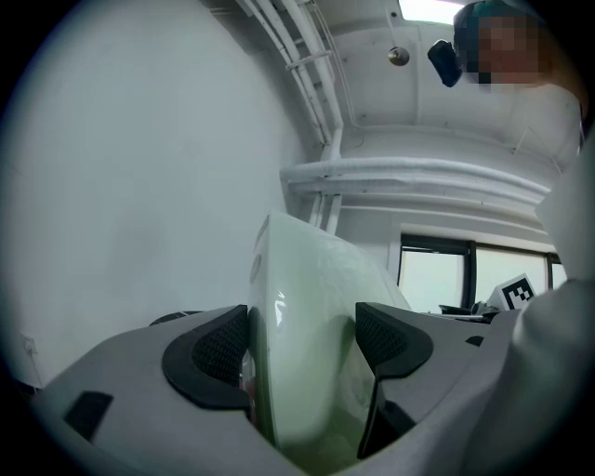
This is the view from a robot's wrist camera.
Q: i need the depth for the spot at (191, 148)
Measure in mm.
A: 578
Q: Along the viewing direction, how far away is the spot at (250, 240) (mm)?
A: 1072
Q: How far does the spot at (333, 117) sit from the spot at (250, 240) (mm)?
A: 1492
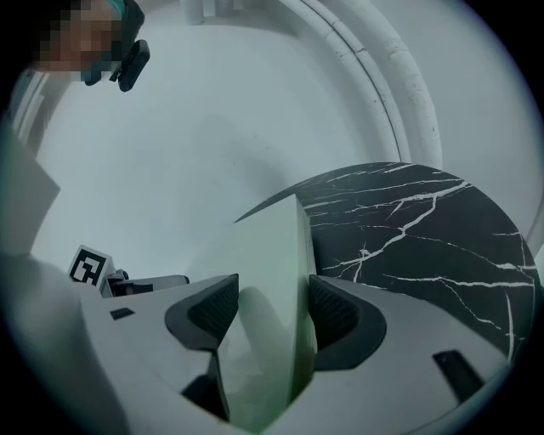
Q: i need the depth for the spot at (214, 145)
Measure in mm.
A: 506
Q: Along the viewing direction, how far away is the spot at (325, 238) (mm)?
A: 191
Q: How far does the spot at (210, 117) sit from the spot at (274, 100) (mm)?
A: 314
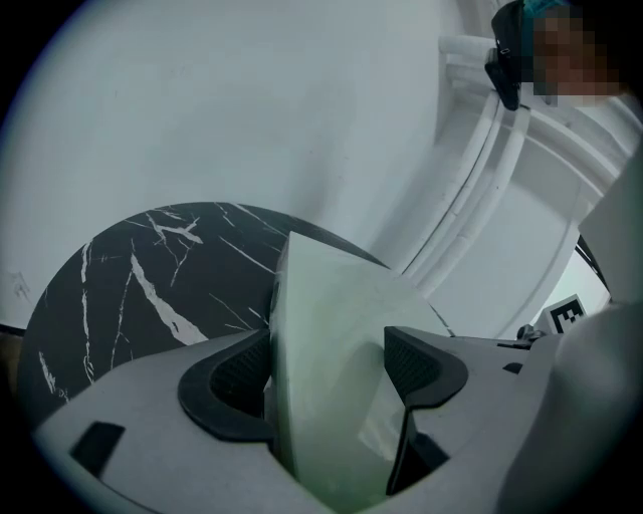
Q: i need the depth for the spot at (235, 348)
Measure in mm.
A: 61
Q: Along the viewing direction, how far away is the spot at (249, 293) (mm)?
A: 173
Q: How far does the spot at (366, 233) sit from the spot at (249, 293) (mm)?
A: 846
